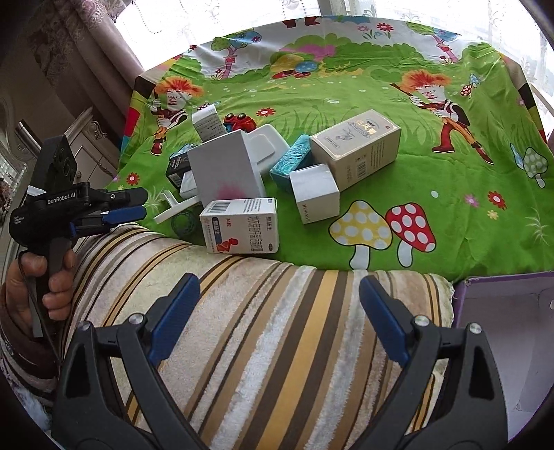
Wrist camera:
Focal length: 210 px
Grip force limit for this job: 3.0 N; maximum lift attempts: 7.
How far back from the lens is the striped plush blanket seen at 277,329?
Maybe 0.111 m.
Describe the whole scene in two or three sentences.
Several small boxes and other items are piled on a bright green cloth printed with cartoon figures, mushrooms and flowers. A striped plush fabric lies in front of them, with a pale purple bin at the right. Dark gripper fingers reach in from the bottom, and a hand holds a black device at the left.
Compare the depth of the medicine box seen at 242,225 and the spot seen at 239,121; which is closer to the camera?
The medicine box sits closer.
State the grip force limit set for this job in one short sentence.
The grip force limit is 3.0 N.
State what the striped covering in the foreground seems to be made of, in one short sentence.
It seems to be made of soft, plush fabric.
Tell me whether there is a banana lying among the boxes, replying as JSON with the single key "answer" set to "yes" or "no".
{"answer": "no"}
